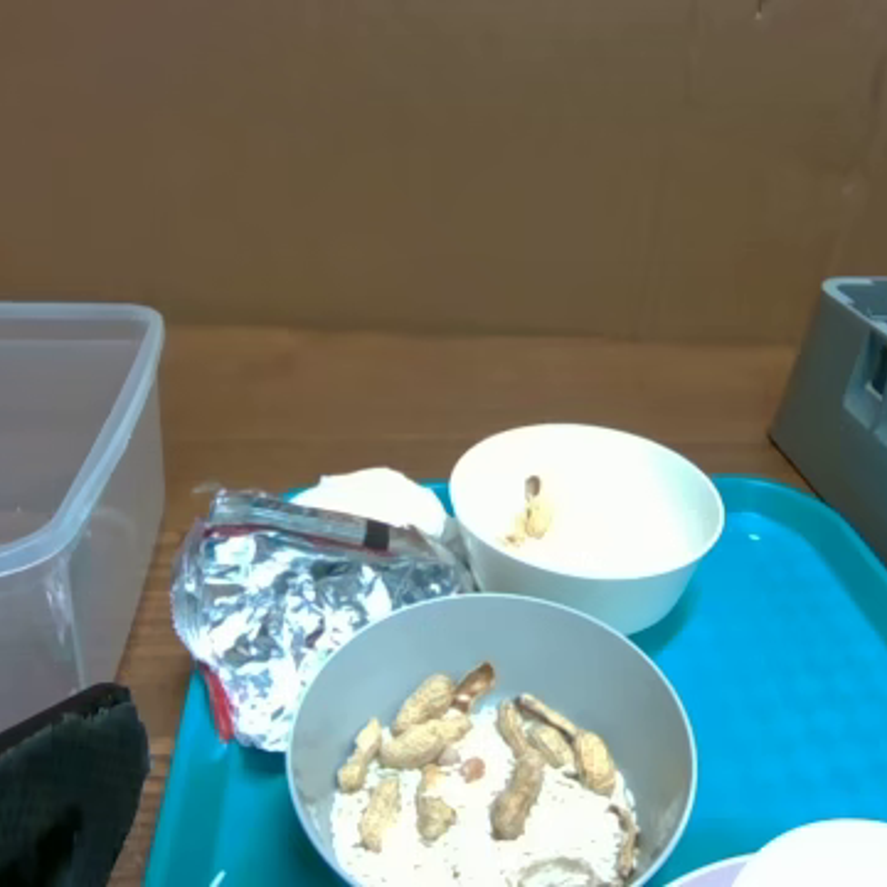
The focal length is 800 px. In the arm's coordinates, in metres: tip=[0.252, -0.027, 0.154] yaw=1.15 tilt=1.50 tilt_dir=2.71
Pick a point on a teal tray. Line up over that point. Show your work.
Teal tray: at (801, 654)
Spot straight below the gripper: below the picture
Gap right in the picture ≈ 0.137 m
Gap up in the picture ≈ 0.187 m
Picture right, in the arm's axes = (cos(yaw), sin(yaw)) = (cos(1.15), sin(1.15)) = (0.408, 0.913)
Picture up, in the arm's axes = (-sin(yaw), cos(yaw)) = (-0.913, 0.408)
Move = gap right × picture right + gap up × picture up = 0.137 × (0.408, 0.913) + 0.187 × (-0.913, 0.408) = (-0.115, 0.201) m
Target = tip + move = (0.252, -0.027) + (-0.115, 0.201) = (0.137, 0.174) m
Length of the move = √((-0.115)² + 0.201²) = 0.232 m
Already lined up (within 0.02 m)? 0.232 ≥ 0.02, so no
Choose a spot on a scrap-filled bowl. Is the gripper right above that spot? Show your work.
Scrap-filled bowl: at (565, 661)
Spot straight below the gripper: below the picture
Gap right in the picture ≈ 0.028 m
Gap up in the picture ≈ 0.142 m
Picture right, in the arm's axes = (cos(yaw), sin(yaw)) = (cos(1.15), sin(1.15)) = (0.408, 0.913)
Picture up, in the arm's axes = (-sin(yaw), cos(yaw)) = (-0.913, 0.408)
Move = gap right × picture right + gap up × picture up = 0.028 × (0.408, 0.913) + 0.142 × (-0.913, 0.408) = (-0.118, 0.083) m
Target = tip + move = (0.252, -0.027) + (-0.118, 0.083) = (0.134, 0.056) m
Length of the move = √((-0.118)² + 0.083²) = 0.144 m
Lined up (within 0.02 m)? 0.144 ≥ 0.02, so no
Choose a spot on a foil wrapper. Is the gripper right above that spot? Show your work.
Foil wrapper: at (291, 575)
Spot straight below the gripper: below the picture
Gap right in the picture ≈ -0.072 m
Gap up in the picture ≈ 0.162 m
Picture right, in the arm's axes = (cos(yaw), sin(yaw)) = (cos(1.15), sin(1.15)) = (0.408, 0.913)
Picture up, in the arm's axes = (-sin(yaw), cos(yaw)) = (-0.913, 0.408)
Move = gap right × picture right + gap up × picture up = -0.072 × (0.408, 0.913) + 0.162 × (-0.913, 0.408) = (-0.177, 0.000) m
Target = tip + move = (0.252, -0.027) + (-0.177, 0.000) = (0.075, -0.027) m
Length of the move = √((-0.177)² + 0.000²) = 0.177 m
Lined up (within 0.02 m)? 0.177 ≥ 0.02, so no
